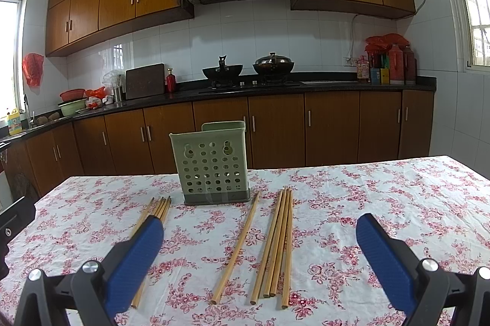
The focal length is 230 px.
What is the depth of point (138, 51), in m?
1.860
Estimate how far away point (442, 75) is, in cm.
135.3
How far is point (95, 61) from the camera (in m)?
1.855
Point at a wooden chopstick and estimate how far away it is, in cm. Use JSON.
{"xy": [216, 297], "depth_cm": 21.8}
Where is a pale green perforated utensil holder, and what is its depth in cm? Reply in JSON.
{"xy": [210, 156], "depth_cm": 39.4}
